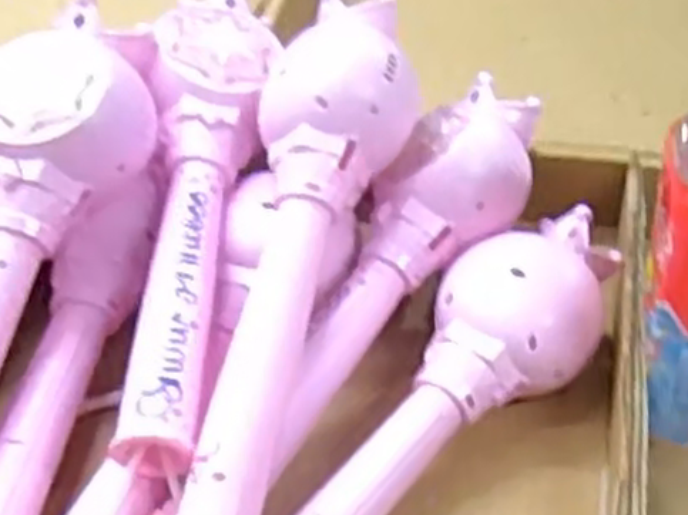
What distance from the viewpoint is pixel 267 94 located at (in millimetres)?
576

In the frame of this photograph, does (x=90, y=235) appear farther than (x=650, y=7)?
No

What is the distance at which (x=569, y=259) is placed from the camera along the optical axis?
536 millimetres

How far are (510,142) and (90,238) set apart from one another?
232mm

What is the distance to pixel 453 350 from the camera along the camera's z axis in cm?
51.2

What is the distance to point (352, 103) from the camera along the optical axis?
1.761ft

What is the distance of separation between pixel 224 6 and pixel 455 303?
237 millimetres

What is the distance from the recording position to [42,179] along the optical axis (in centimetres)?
53.4

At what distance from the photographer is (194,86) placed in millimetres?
593

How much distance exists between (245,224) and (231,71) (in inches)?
3.46

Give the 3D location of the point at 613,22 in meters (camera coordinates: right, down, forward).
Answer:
(0.219, -0.191, 0.829)

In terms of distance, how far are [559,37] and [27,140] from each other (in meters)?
0.443

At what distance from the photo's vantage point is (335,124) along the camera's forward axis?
534 millimetres

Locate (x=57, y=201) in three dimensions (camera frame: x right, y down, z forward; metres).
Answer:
(-0.137, -0.026, 0.538)

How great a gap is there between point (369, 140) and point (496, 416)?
0.168 meters

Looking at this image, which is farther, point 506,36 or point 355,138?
point 506,36

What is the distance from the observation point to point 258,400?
477 millimetres

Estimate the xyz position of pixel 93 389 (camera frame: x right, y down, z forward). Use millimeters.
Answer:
(-125, 68, 551)

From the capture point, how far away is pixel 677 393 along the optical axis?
0.496m

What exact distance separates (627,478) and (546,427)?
3.86 inches
